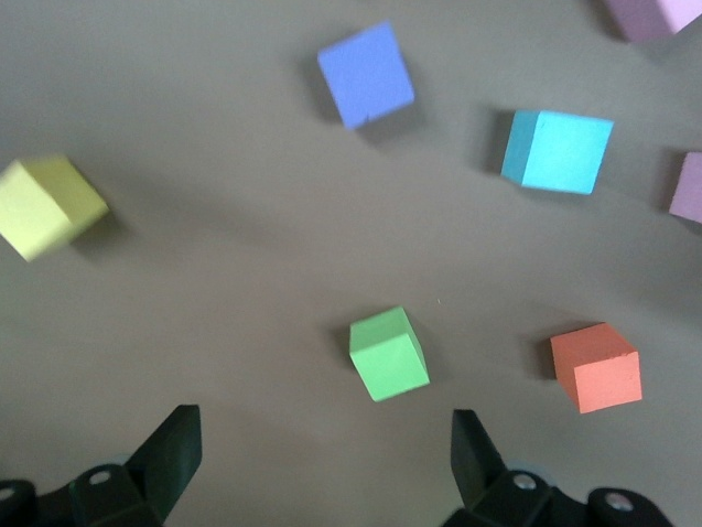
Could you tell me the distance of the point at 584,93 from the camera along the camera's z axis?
1.267 feet

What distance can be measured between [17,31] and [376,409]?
51.0 centimetres

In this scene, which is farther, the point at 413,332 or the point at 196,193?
the point at 413,332

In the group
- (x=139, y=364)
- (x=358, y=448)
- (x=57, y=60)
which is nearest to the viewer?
(x=57, y=60)

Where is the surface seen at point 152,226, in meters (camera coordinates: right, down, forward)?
(-0.201, -0.037, 0.433)

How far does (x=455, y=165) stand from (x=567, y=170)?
9.9 centimetres

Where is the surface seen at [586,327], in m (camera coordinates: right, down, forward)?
(0.258, 0.071, 0.462)

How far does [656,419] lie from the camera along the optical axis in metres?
0.50

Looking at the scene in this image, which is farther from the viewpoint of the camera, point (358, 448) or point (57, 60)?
point (358, 448)

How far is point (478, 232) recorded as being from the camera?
0.43m

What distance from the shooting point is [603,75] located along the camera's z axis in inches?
15.00

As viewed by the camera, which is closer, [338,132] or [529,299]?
[338,132]

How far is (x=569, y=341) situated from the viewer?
45.1 cm

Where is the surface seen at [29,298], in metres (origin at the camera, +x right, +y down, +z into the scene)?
(-0.349, 0.038, 0.461)

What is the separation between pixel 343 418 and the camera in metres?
0.51

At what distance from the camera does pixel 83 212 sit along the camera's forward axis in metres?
0.39

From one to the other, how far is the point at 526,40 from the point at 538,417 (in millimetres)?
406

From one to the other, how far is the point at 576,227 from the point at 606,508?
38.6 cm

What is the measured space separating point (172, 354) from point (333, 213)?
24.5 cm

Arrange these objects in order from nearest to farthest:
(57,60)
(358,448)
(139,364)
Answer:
(57,60) < (139,364) < (358,448)

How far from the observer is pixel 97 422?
0.51 meters

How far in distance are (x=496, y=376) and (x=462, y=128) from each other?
0.28m

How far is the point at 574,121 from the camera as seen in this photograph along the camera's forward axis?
0.34 m
